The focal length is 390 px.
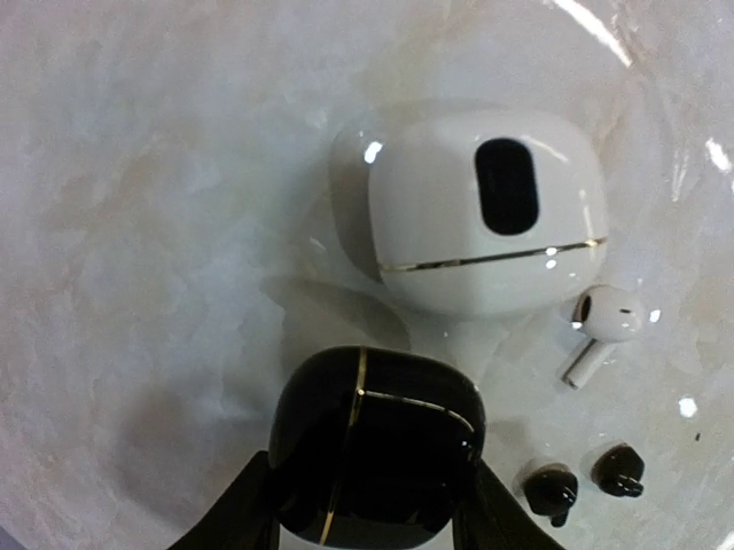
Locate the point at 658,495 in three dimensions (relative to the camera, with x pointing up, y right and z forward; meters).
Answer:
(-0.095, 0.124, 0.112)

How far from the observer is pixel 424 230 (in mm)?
73

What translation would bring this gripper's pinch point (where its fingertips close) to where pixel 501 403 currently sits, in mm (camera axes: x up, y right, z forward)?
(14, 39, 11)

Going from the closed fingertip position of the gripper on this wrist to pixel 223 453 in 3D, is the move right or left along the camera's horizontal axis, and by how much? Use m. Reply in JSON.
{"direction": "left", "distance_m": 0.046}

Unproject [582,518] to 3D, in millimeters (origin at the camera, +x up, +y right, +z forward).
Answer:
(-96, 84, 114)

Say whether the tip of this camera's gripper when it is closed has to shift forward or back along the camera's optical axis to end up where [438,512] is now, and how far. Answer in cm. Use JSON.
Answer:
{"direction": "back", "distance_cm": 2.8}

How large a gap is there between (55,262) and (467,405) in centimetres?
12.8

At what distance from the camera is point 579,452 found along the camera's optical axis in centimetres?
10.7

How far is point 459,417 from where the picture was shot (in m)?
0.070

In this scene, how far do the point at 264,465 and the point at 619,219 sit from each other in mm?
111

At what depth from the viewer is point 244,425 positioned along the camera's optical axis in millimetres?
108

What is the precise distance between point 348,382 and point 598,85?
9.9 cm

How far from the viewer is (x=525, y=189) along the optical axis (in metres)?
0.069

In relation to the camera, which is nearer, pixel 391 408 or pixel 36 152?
pixel 391 408

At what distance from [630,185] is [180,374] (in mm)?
142

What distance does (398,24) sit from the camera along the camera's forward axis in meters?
0.085

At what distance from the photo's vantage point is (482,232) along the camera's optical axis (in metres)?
0.071

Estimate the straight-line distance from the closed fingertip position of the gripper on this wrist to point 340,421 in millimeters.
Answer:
35

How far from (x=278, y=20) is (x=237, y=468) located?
133 millimetres

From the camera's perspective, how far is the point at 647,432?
0.347ft

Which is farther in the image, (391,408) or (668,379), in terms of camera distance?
(668,379)

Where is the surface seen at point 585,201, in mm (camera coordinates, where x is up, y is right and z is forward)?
(14, 46, 71)

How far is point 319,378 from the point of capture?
7.3 centimetres

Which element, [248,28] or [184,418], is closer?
[248,28]

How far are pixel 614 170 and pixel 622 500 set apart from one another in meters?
0.125
